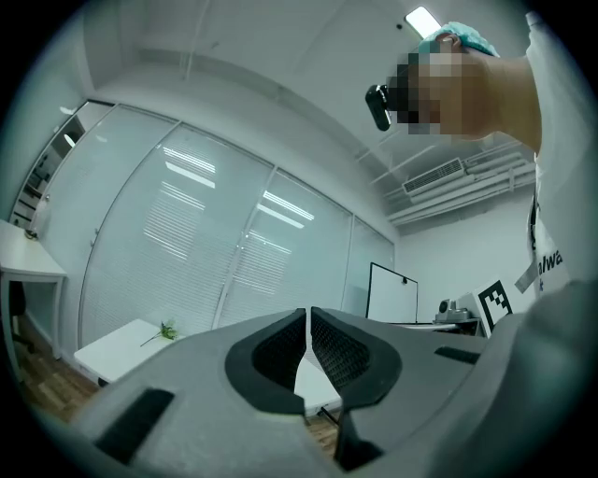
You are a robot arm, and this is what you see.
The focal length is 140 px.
Of the spot at pixel (209, 268) and the spot at pixel (276, 171), which is a longer way from the camera?
A) the spot at pixel (276, 171) B) the spot at pixel (209, 268)
A) the spot at pixel (276, 171)
Range to the spot at pixel (425, 298)?
A) 2941 millimetres B) 1547 millimetres C) 5593 millimetres
B) 1547 millimetres
Need depth of the spot at pixel (228, 248) from the camera.
A) 339 millimetres B) 572 millimetres C) 965 millimetres
C) 965 millimetres
The spot at pixel (394, 120) — depth?
A) 1302 millimetres B) 2107 millimetres C) 497 millimetres D) 805 millimetres
A) 1302 millimetres
Depth to the spot at pixel (183, 302), please.
A) 1212 millimetres B) 730 millimetres
B) 730 millimetres
Less than 500 millimetres between the lens and the spot at pixel (278, 236)?
A) Yes B) No
B) No
